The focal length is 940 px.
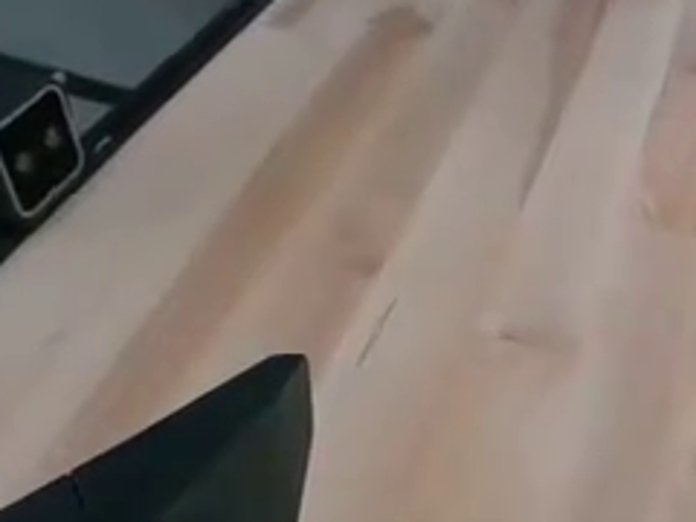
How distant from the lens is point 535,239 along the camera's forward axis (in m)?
0.410

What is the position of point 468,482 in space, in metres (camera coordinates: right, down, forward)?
(0.042, 0.076, 0.320)

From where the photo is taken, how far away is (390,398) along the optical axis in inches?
13.70

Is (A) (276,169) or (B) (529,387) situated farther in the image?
(A) (276,169)

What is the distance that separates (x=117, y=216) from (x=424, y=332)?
0.145 meters

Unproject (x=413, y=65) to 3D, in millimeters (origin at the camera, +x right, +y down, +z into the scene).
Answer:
(37, -107, 515)

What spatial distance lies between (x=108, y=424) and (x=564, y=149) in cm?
24.8

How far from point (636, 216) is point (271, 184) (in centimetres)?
16.8

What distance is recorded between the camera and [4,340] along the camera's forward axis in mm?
373

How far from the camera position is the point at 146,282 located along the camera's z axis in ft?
1.291

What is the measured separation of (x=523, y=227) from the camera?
1.365 ft

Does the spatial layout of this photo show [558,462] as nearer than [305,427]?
No

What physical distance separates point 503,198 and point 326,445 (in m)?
0.156

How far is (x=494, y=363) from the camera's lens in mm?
358

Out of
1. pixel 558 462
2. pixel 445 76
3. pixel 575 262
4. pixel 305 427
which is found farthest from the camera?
pixel 445 76

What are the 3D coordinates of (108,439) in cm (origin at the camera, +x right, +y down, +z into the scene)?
(-7.9, 6.0, 33.8)

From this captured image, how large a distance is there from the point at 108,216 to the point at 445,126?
0.165m

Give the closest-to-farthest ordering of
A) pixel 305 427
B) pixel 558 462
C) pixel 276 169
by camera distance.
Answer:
pixel 305 427 → pixel 558 462 → pixel 276 169

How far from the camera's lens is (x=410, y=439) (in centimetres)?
33.5

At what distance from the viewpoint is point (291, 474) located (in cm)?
10.1

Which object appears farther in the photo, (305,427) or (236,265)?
(236,265)

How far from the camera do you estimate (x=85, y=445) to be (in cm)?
33.8

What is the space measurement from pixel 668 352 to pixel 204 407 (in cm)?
30.3
